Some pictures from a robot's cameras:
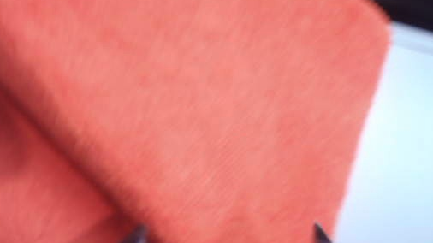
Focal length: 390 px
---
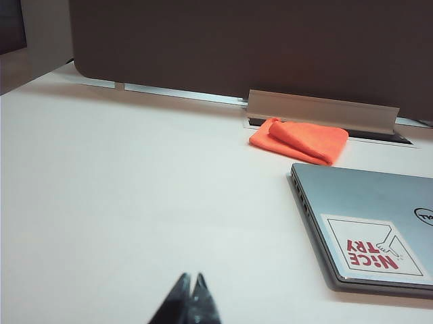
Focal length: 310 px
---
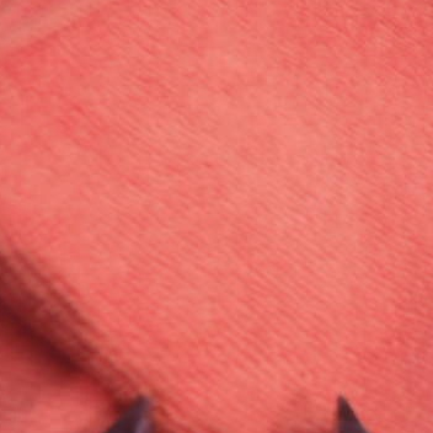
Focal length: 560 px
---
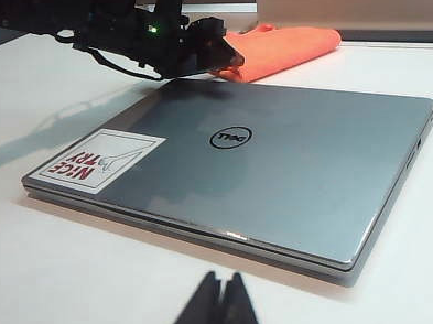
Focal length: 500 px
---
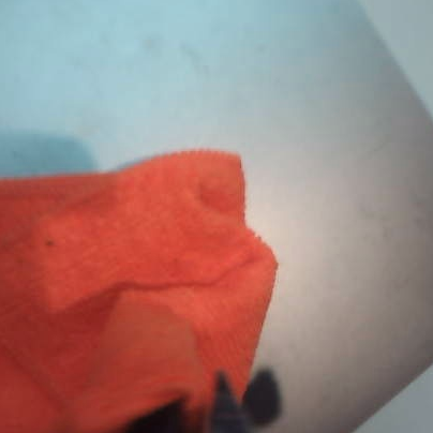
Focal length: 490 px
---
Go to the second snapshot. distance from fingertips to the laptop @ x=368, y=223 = 33.9 cm
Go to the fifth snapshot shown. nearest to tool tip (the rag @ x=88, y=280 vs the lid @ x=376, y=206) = The rag
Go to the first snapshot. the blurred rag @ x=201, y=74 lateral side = Left
